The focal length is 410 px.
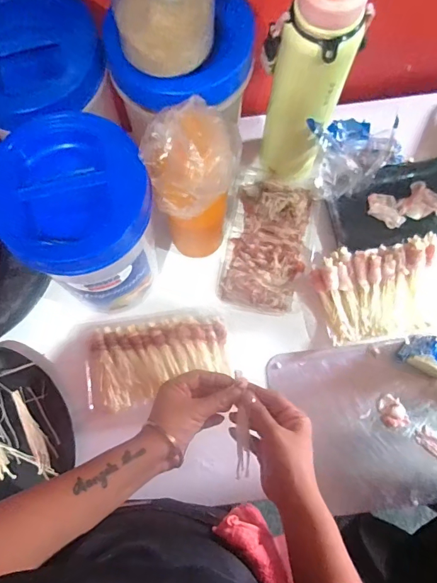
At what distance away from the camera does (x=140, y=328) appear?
0.595 metres

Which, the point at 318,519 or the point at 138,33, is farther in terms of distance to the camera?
the point at 138,33

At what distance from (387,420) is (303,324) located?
0.177m

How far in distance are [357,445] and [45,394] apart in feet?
1.475

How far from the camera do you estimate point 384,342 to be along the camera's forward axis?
0.601m

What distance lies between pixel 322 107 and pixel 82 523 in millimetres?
536

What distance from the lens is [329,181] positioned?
0.647 meters

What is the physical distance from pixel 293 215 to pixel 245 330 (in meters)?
0.181

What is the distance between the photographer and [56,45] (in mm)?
484

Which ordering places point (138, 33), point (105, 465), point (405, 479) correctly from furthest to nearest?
point (405, 479) → point (138, 33) → point (105, 465)

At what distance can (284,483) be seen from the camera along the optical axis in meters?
0.381

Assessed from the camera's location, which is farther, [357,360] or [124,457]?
[357,360]

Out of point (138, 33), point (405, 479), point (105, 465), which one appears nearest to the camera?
point (105, 465)

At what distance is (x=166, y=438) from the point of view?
1.279ft

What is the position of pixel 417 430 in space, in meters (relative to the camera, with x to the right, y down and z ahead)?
(0.280, 0.199, 0.574)

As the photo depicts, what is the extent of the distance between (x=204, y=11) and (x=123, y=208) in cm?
20.1

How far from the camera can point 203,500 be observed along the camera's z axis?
536 mm

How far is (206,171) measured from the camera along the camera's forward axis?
40.2 cm

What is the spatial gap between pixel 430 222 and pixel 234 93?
1.200ft

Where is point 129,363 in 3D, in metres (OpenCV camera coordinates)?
(-0.128, 0.107, 0.578)

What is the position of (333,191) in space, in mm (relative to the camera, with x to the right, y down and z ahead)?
(172, -144, 661)

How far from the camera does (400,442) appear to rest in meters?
0.562

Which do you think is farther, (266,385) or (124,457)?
(266,385)
